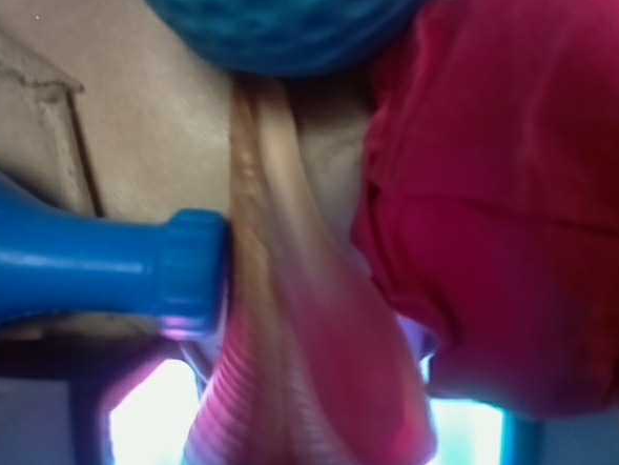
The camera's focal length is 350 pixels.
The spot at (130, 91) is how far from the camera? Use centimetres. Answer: About 5.3 centimetres from the camera.
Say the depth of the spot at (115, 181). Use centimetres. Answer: The spot at (115, 181) sits about 5.4 centimetres away.
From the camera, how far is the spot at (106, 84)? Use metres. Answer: Its depth is about 0.053 metres.
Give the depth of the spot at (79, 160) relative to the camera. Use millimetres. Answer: Roughly 53 millimetres.
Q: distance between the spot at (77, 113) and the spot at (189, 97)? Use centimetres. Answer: Just about 1.9 centimetres.
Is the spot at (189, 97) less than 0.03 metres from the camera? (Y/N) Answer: N
